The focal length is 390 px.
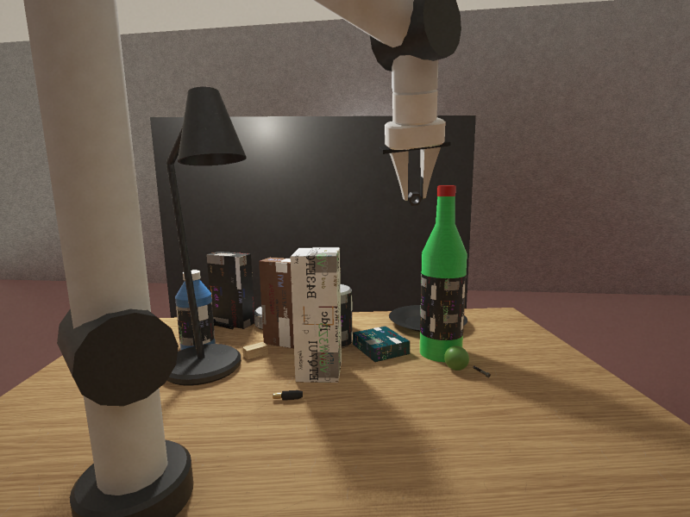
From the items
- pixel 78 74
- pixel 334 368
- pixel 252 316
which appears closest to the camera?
pixel 78 74

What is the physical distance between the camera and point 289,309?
735 mm

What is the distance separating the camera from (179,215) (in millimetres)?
653

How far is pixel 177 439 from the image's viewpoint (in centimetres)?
48.8

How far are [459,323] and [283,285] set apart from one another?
32.1 centimetres

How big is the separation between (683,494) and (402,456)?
279 mm

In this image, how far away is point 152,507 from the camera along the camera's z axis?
0.349 metres

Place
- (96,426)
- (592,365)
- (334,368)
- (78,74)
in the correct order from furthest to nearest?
(592,365) > (334,368) > (96,426) > (78,74)

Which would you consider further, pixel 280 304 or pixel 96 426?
pixel 280 304

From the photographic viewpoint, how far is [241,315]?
844 mm

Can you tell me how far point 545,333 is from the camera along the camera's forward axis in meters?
0.807

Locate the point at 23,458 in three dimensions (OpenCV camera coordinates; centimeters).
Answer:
(-37.2, 23.2, 45.6)

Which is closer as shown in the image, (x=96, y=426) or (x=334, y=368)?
(x=96, y=426)

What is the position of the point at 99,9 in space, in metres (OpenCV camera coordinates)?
(-0.184, -0.187, 0.296)

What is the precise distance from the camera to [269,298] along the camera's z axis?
0.746m

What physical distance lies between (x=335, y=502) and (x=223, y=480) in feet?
0.405

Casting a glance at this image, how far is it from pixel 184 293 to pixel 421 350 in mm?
443

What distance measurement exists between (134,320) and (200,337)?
1.173ft

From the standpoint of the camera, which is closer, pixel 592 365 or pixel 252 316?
pixel 592 365

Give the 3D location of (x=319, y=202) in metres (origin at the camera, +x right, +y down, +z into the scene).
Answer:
(-0.079, -0.174, 1.230)

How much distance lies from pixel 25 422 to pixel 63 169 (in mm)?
422

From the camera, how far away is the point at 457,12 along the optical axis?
49.6 cm

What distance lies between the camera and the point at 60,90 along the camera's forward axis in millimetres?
290
